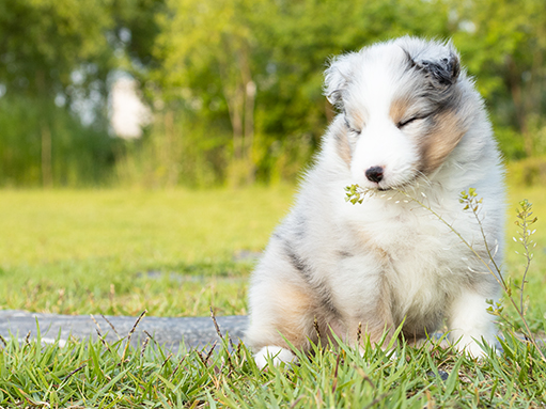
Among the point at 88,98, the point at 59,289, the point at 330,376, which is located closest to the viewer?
the point at 330,376

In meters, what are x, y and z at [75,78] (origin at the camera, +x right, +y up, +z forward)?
(-6.04, 3.93, 26.77)

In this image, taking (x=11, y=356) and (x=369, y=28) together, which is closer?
(x=11, y=356)

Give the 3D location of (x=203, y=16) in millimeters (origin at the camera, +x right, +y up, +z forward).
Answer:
(-1388, 3850, 17227)

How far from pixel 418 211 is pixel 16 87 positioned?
2461cm

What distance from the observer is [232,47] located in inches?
682

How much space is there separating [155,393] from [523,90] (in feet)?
67.7

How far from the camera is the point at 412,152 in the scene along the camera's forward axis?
7.97 ft

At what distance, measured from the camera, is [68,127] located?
77.1 ft

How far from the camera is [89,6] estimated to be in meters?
23.7

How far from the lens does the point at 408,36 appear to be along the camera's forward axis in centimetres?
303

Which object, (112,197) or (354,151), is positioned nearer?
(354,151)

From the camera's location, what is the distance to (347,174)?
264cm

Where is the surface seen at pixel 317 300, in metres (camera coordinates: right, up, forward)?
(0.15, -0.31, 2.69)

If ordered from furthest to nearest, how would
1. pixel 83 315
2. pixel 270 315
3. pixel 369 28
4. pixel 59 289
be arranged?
pixel 369 28 → pixel 59 289 → pixel 83 315 → pixel 270 315

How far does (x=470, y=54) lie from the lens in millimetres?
14911

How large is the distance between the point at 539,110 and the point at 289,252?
810 inches

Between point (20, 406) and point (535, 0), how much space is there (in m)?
17.2

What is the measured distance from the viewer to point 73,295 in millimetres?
4687

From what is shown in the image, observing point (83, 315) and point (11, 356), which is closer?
point (11, 356)

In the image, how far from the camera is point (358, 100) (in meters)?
2.57

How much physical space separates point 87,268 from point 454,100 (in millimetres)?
4029

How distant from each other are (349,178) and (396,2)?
560 inches
